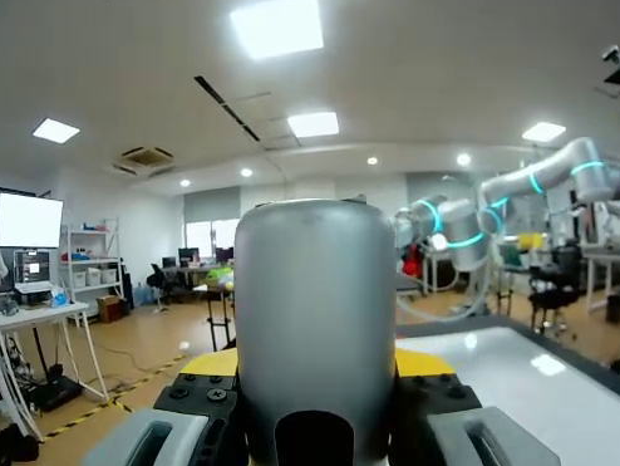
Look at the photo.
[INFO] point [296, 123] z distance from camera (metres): 3.2
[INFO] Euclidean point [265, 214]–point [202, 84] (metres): 2.7
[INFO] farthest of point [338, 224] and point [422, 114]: point [422, 114]
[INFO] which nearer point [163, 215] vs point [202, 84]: point [202, 84]
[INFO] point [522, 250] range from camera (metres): 3.6
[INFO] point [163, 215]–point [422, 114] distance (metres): 5.4
